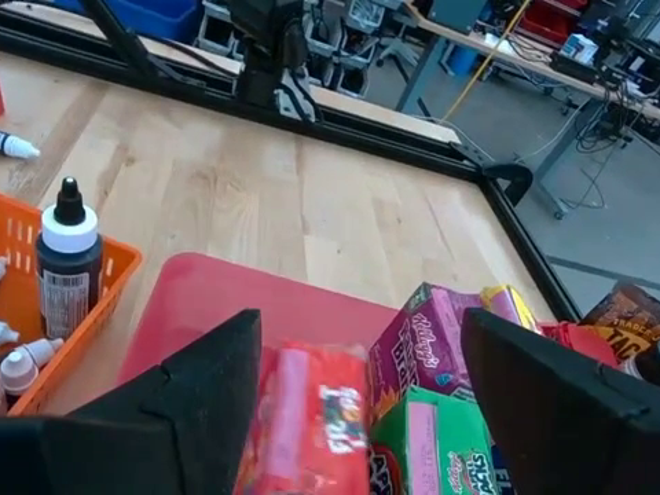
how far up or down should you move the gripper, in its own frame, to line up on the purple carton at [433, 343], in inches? down: 3.1 in
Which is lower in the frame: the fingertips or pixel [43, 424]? pixel [43, 424]
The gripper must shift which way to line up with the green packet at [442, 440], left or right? right
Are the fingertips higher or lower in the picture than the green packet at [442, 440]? higher
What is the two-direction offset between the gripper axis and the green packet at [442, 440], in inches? right: 1.7 in, down: 3.5 in
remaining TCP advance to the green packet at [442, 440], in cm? 5.3 cm
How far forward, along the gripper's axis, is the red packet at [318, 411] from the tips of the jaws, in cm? 4.9 cm
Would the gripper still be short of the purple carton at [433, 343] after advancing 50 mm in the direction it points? yes
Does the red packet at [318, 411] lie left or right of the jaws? left
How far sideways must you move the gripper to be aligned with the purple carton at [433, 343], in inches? right: 2.1 in
